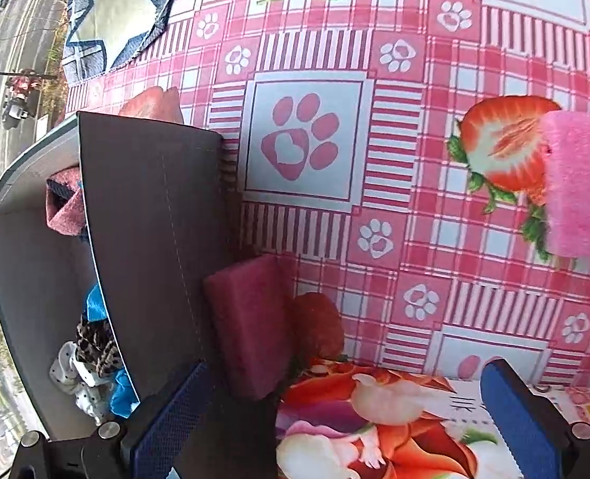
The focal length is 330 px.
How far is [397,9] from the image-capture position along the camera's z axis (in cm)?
14.2

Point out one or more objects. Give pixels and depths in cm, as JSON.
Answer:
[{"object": "tablecloth", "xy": [395, 181], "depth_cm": 16.1}, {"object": "dark pink sponge", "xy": [247, 323], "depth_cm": 16.1}, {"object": "tissue pack", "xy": [384, 450], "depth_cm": 12.1}, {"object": "light pink sponge", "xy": [588, 183], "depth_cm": 9.5}]

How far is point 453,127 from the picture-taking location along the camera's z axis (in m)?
0.145

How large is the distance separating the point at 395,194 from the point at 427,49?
0.083 meters

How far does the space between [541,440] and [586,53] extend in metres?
0.197

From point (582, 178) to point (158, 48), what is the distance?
271mm

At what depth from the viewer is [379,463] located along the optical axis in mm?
118

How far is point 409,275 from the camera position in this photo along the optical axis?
0.166 m

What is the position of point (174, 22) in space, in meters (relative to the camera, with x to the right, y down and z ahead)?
(-0.095, -0.160, 0.191)

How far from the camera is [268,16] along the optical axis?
0.168 metres

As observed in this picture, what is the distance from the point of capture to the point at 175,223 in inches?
5.95

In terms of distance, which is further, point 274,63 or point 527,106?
point 274,63

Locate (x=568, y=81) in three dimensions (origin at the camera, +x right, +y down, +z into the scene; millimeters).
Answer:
(142, -93, 115)

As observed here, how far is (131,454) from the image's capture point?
59 millimetres

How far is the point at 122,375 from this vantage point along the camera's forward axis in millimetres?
202

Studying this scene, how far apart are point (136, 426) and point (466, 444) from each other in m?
0.133

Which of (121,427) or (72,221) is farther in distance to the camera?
(72,221)

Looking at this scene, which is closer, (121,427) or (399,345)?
(121,427)
